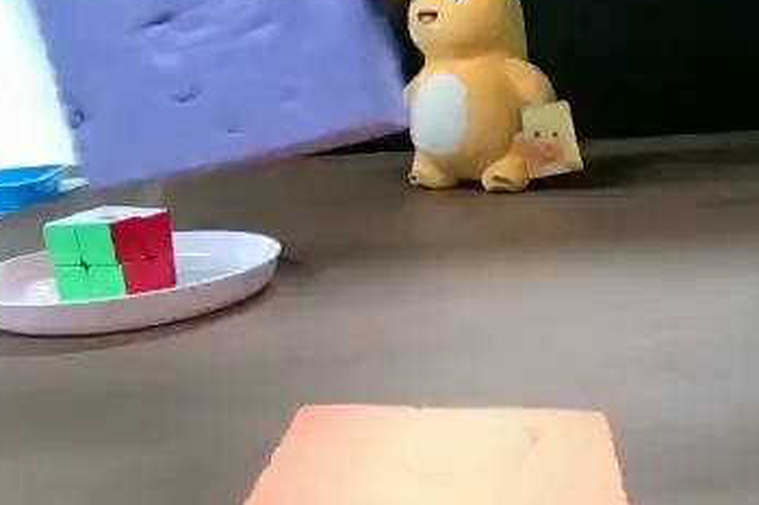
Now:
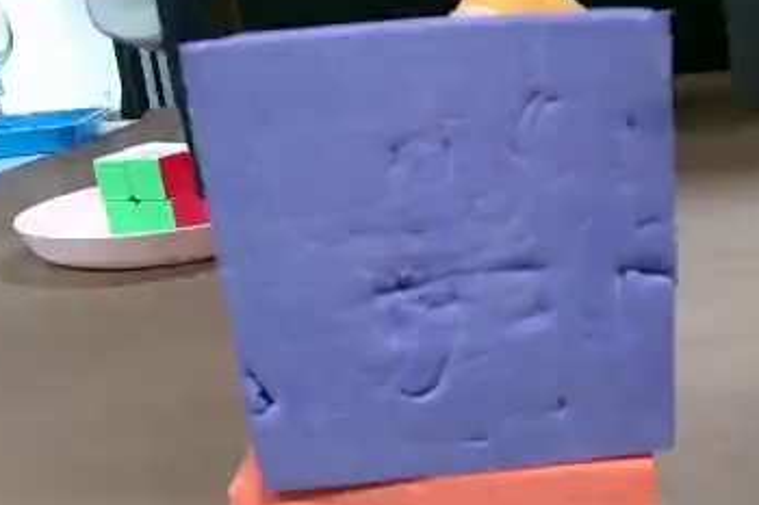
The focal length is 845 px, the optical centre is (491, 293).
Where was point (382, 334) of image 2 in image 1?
moved
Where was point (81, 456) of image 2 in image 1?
out of view
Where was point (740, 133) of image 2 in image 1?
[697, 198]
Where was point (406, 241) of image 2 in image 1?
moved
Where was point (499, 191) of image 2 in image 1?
moved
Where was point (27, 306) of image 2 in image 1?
out of view
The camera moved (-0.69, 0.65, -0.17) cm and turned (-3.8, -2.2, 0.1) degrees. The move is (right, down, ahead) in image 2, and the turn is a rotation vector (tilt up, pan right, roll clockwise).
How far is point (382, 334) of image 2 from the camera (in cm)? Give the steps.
Same point in image 1: it moved, so can't triangulate
Depth by eye ≈ 11.3 cm
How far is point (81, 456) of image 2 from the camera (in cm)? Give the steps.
Same point in image 1: out of view, so can't triangulate
Depth by eye ≈ 25.4 cm
